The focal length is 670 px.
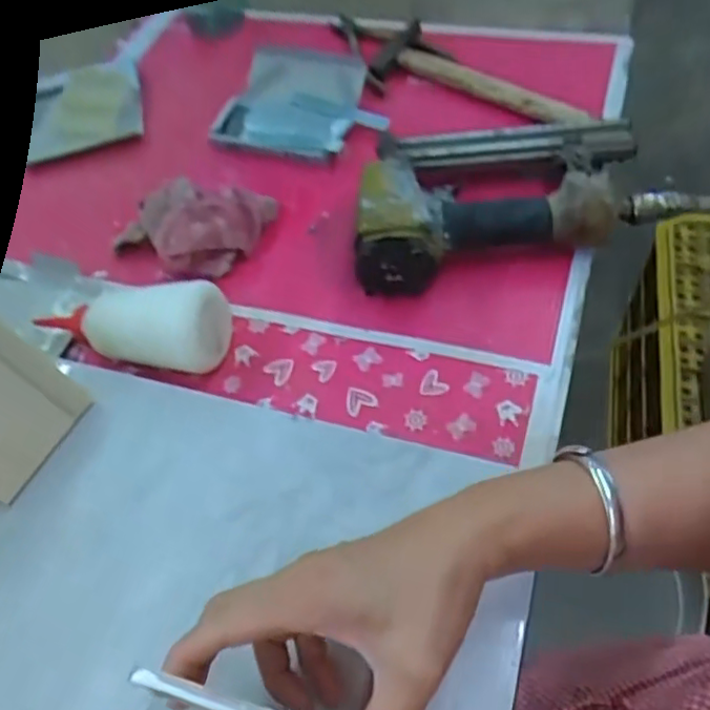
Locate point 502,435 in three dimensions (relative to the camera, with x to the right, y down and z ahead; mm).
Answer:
(97, 53, 442)

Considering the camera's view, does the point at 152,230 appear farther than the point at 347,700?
Yes

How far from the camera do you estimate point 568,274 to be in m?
0.517

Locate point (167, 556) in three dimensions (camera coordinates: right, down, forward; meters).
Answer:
(-0.113, 0.121, 0.403)

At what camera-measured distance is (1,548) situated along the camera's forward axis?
415 mm

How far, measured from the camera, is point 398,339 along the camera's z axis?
0.494 meters

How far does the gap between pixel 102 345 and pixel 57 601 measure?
18.2 cm

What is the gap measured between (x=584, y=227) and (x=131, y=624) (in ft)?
1.328

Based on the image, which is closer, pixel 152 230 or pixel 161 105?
pixel 152 230

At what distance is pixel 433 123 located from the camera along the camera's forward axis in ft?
2.392

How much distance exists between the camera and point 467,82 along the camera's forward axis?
65.7 cm

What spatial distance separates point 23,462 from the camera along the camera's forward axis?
0.440 metres

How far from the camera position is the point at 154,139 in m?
0.669

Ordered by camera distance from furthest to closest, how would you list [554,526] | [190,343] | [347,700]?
[190,343] > [347,700] > [554,526]

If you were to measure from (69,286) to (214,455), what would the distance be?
23.5cm

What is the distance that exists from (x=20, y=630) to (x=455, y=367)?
0.319 m

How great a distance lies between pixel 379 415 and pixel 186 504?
0.460 ft

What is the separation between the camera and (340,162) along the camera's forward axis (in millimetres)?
622

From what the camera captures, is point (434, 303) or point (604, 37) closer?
point (434, 303)

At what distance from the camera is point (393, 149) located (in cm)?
57.1

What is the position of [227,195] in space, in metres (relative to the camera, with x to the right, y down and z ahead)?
(-0.108, -0.135, 0.568)

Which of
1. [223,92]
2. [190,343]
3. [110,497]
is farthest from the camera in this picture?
[223,92]

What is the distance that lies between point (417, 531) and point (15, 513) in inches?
10.63
